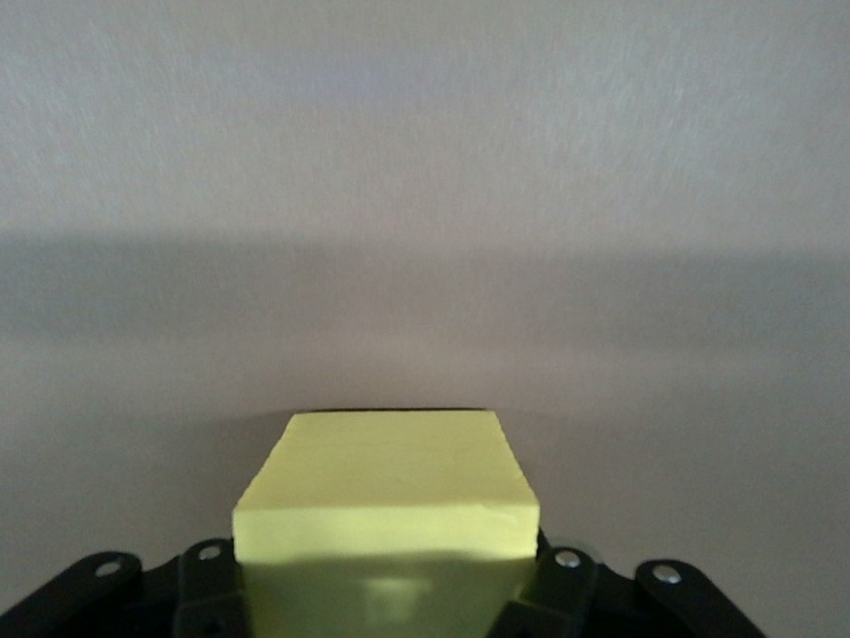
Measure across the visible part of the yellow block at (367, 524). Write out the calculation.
Real size ≈ 6.1 cm
Edge pixels: (234, 524), (538, 524)
Apparent size = 538 − 234 = 304 px
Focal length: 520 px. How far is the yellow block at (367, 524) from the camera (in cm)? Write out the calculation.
Depth = focal length × real size / apparent size = 520 × 6.1 / 304 = 10.4 cm
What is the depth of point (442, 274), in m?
0.153
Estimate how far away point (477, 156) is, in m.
0.145
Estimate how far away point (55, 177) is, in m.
0.143
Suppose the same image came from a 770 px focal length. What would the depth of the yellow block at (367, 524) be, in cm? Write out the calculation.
Depth = focal length × real size / apparent size = 770 × 6.1 / 304 = 15.5 cm
